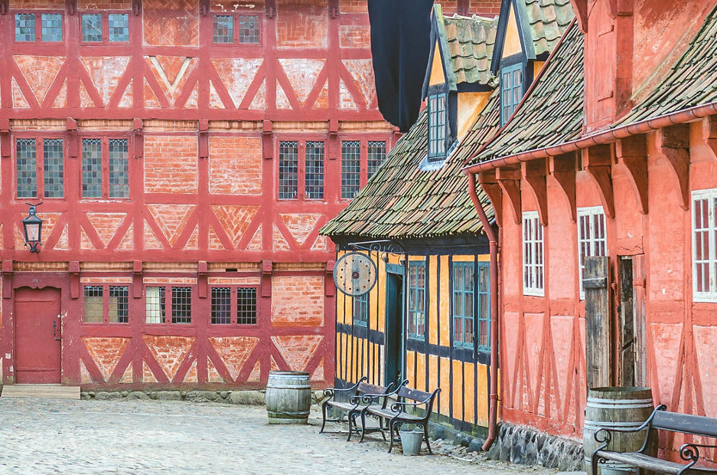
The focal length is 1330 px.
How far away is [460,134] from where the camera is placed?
19719mm

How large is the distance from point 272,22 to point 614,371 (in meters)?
14.8

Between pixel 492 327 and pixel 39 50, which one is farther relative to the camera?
pixel 39 50

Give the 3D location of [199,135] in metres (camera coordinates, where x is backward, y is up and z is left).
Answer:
(-25.85, 1.98, 3.10)

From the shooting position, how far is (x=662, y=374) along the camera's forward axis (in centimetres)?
1190

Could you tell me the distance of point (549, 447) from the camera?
1430 centimetres

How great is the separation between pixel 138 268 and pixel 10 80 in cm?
436

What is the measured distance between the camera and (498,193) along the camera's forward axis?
16082 mm

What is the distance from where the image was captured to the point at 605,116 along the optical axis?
1294cm

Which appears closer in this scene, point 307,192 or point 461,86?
point 461,86

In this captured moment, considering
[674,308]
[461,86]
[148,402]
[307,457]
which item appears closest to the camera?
[674,308]

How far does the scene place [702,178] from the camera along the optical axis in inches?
431

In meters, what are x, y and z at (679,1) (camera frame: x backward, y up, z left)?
(-12.85, 2.29, -3.12)

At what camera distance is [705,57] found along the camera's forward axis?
1172 cm

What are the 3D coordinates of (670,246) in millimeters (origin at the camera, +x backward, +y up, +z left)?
(-11622, -77, -2733)

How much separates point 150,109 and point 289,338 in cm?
525

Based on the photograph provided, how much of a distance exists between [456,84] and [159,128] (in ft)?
27.3

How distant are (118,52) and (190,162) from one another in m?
2.53

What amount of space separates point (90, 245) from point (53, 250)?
0.72 meters

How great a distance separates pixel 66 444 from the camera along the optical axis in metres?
17.0

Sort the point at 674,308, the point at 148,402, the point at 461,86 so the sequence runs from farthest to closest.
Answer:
the point at 148,402 → the point at 461,86 → the point at 674,308

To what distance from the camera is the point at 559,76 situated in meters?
15.8

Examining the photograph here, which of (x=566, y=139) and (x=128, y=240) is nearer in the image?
(x=566, y=139)
